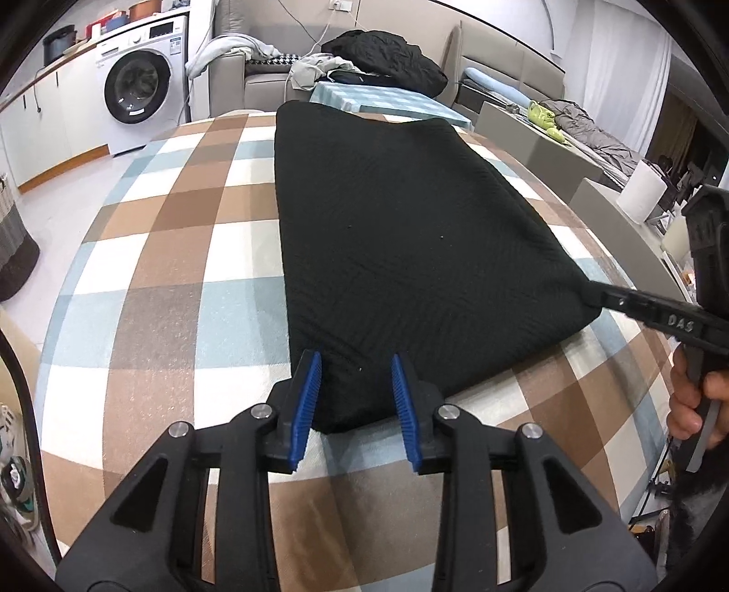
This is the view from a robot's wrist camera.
The point at [478, 95] lies at roughly 204cm from the camera.
As the crow flies, the point at [478, 95] to the point at [278, 55] is 187cm.
Along the camera's viewing axis, the point at [344, 481] is 12cm out.
Between the point at [481, 417] and the point at [278, 55], the one that comes first in depth is the point at [481, 417].
